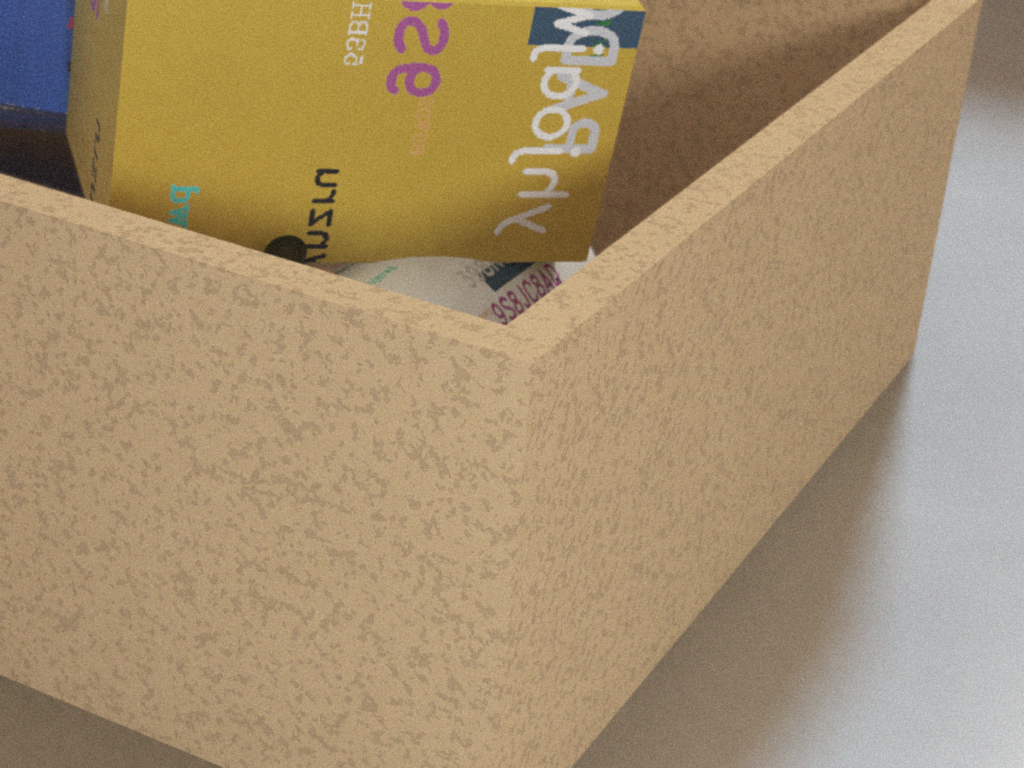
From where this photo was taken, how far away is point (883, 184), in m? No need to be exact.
0.57 m.

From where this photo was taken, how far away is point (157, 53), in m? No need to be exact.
0.48 m.

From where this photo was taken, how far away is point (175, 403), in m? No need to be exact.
0.42 m.

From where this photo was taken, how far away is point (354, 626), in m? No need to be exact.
0.42 m.

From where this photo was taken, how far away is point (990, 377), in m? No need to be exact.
0.66 m.

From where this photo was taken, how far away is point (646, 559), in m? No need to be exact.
0.47 m.

